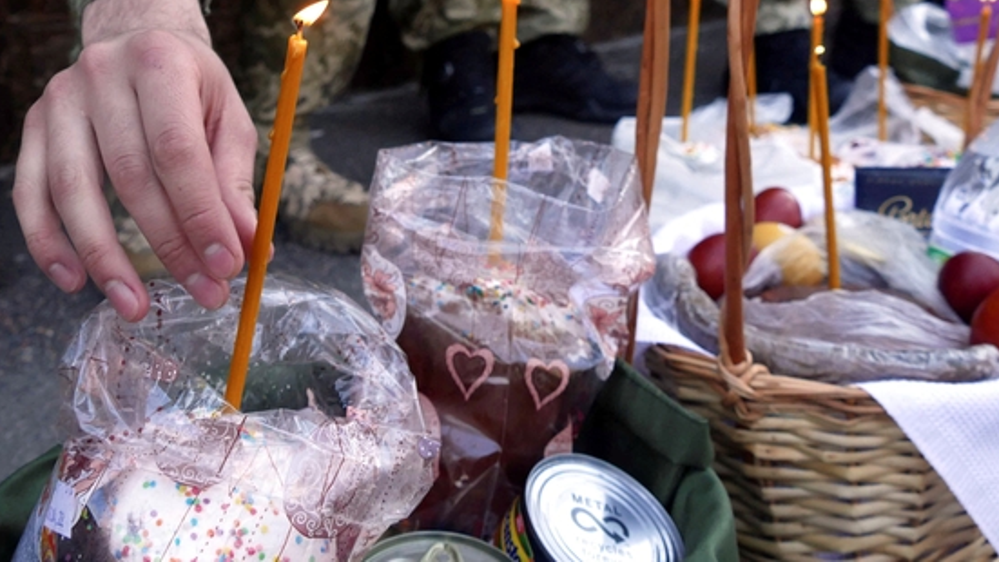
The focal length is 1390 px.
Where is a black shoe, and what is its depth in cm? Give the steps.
Location: (568, 82)
Edges: (515, 60), (633, 107)
Apparent size = sqrt((633 - 515)**2 + (107 - 60)**2) = 127 px
True size ~ 16.4 cm
Distance from the camera = focal length * true size / apparent size = 1390 * 16.4 / 127 = 179.5 cm
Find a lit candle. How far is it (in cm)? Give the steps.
Location: (269, 198)
Edges: (232, 405), (316, 2)
Apparent size = sqrt((316 - 232)**2 + (405 - 2)**2) = 412 px
True size ~ 20.8 cm
Distance from the camera = focal length * true size / apparent size = 1390 * 20.8 / 412 = 70.2 cm
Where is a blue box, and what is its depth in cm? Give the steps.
Location: (902, 193)
Edges: (856, 187), (936, 196)
Apparent size = sqrt((936 - 856)**2 + (196 - 187)**2) = 81 px
True size ~ 6.7 cm
Distance from the camera = focal length * true size / apparent size = 1390 * 6.7 / 81 = 115.0 cm
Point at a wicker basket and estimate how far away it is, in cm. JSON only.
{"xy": [954, 104], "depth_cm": 161.4}
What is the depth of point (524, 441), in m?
0.833
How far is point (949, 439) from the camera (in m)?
0.851
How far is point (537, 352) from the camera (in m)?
0.823
